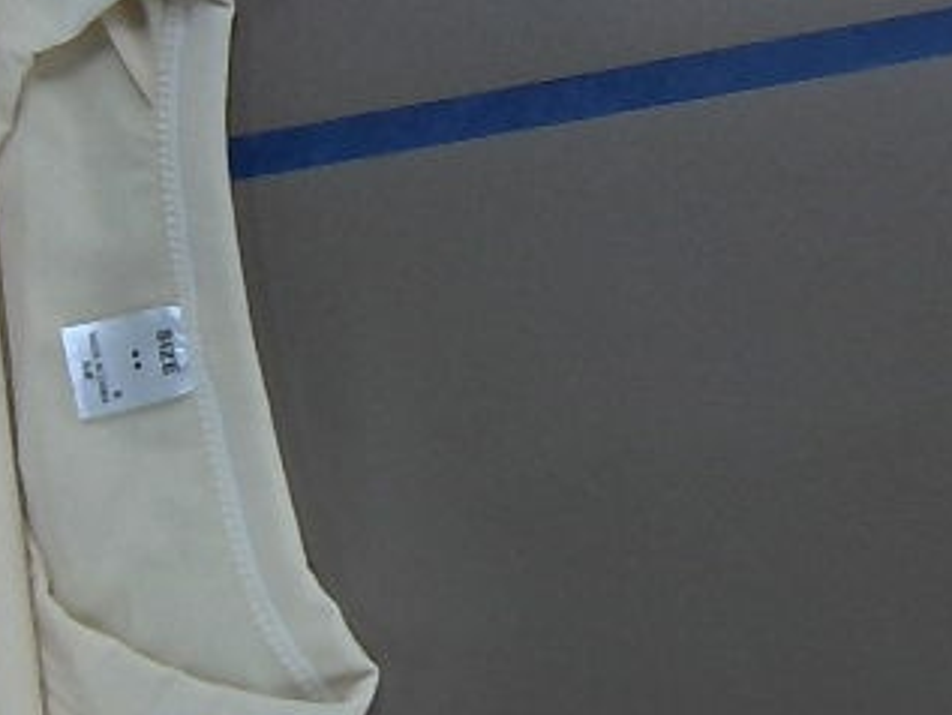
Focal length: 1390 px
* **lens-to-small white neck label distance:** 12.0in
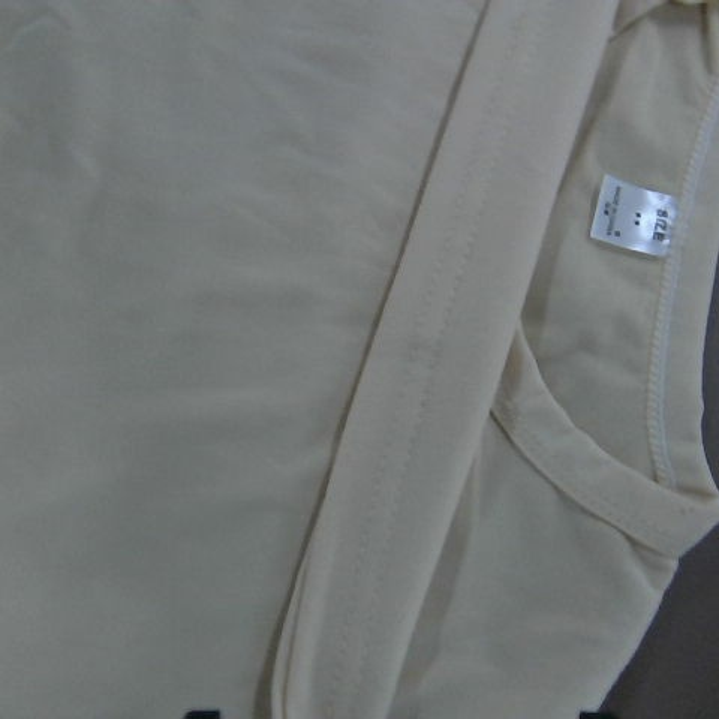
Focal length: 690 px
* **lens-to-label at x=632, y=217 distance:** 8.6in
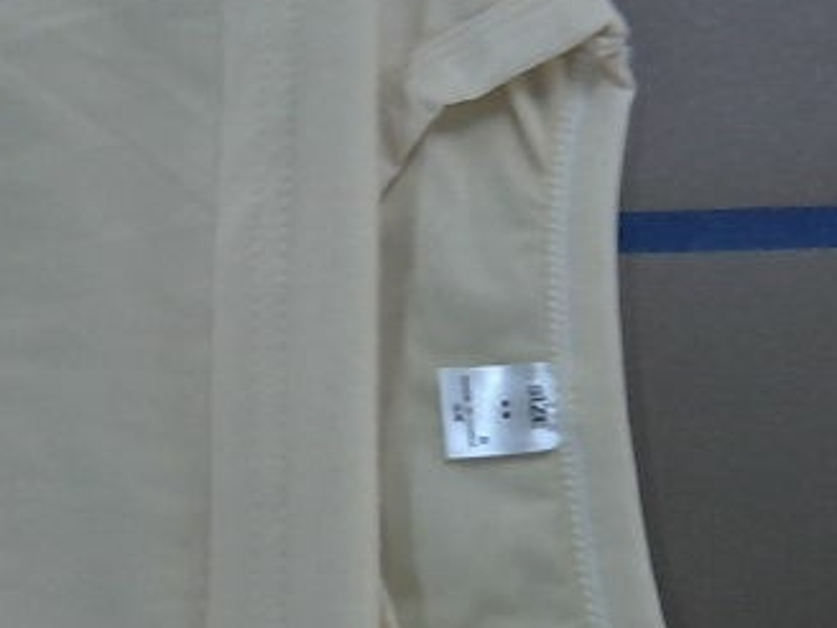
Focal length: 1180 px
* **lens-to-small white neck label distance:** 10.4in
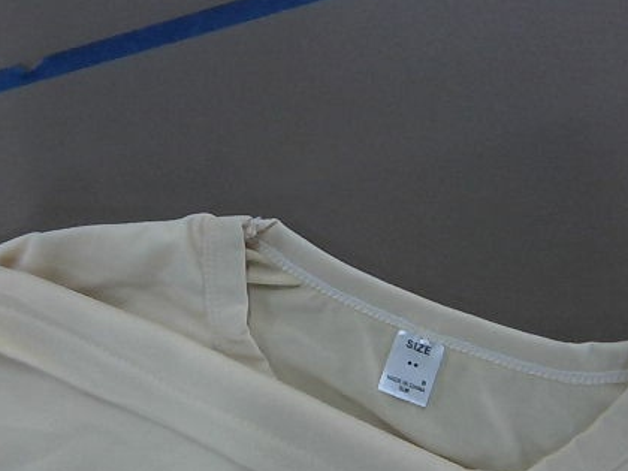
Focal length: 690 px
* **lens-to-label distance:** 11.1in
